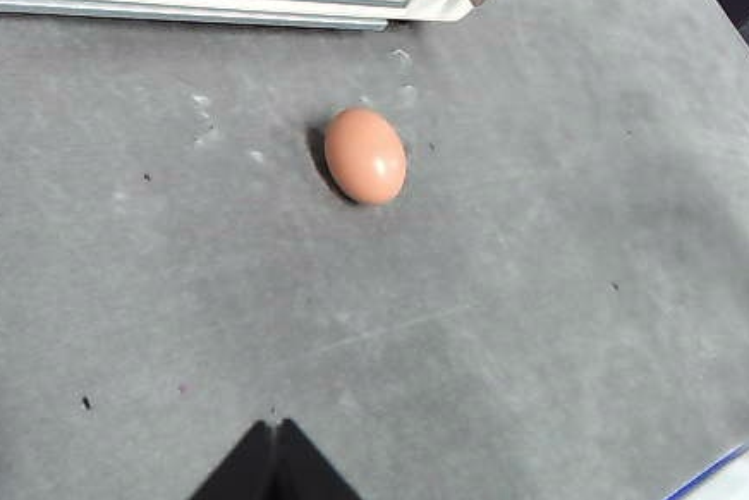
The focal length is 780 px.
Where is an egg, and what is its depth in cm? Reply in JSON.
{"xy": [363, 150], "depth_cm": 43.4}
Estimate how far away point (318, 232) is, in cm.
43.2
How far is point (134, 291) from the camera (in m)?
0.356
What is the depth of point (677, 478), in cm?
48.3
